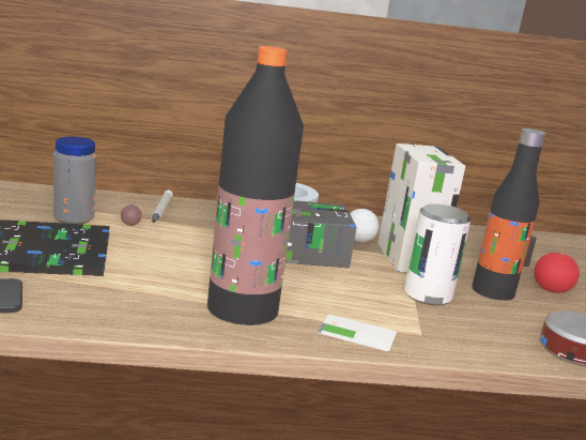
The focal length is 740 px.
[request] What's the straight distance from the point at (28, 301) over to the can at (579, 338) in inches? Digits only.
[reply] 25.3
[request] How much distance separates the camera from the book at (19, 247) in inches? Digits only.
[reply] 37.4
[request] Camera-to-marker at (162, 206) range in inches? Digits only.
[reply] 46.0
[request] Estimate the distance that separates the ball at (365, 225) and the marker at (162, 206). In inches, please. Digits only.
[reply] 12.7
